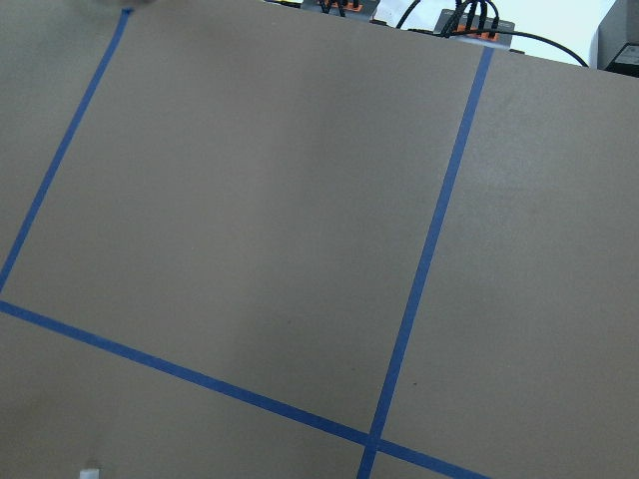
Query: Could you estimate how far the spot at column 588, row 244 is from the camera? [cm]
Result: 41.6cm
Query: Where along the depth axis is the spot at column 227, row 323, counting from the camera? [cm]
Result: 43.0cm
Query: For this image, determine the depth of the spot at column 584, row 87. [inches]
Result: 17.9in
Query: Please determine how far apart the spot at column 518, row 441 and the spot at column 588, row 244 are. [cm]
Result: 18.4cm
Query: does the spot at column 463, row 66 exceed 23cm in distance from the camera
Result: yes
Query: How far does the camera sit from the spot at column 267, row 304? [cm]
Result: 43.1cm
